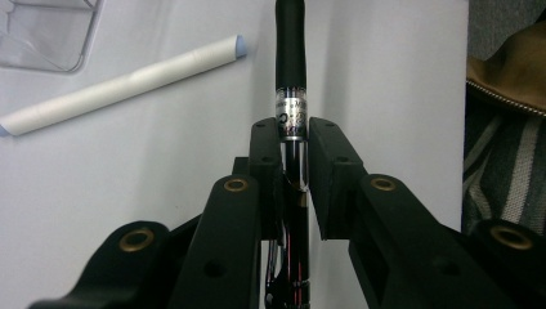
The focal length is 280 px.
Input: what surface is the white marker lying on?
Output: The white marker is lying on the pale tabletop.
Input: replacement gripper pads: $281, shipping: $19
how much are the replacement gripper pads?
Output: The replacement gripper pads cost $281.
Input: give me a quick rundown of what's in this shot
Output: A black gripper has a dark, shiny pen between its jaws over a pale table, with a white marker with blue ends and part of a clear container to the left, and brown and striped fabric to the right.
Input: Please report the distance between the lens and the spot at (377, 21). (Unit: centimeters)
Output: The distance between the lens and the spot at (377, 21) is 15.4 cm.
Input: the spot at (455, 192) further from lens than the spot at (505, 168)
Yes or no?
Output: no
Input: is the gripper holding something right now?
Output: Yes, it is.
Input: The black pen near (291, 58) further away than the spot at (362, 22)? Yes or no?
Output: no
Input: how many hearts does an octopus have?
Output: An octopus has three hearts.
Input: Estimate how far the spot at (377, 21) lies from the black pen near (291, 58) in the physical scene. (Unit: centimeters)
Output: The distance of the black pen near (291, 58) from the spot at (377, 21) is about 8.7 cm.
